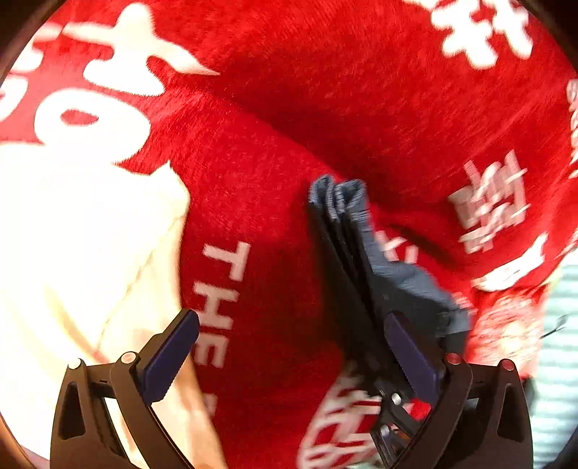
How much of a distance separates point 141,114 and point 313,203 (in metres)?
0.199

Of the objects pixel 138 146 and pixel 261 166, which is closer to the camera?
pixel 138 146

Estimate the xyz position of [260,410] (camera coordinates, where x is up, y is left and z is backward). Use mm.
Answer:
(-167, 30, -180)

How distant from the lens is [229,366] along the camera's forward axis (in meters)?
0.172

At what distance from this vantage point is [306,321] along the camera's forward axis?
223mm

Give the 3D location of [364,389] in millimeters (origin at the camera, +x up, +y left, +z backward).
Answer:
(-193, -99, -243)

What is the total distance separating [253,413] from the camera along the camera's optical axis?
175 millimetres

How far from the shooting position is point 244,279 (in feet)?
0.630

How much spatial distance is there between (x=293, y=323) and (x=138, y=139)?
23.3 centimetres

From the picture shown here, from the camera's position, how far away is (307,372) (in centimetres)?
21.3

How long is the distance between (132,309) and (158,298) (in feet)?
0.079

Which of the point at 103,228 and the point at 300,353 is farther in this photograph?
the point at 300,353

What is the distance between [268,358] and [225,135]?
0.219 meters

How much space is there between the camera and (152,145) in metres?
0.157

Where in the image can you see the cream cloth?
(72, 253)

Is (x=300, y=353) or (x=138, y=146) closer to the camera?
(x=138, y=146)

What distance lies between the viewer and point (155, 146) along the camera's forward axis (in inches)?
6.25

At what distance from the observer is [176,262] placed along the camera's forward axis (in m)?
0.159
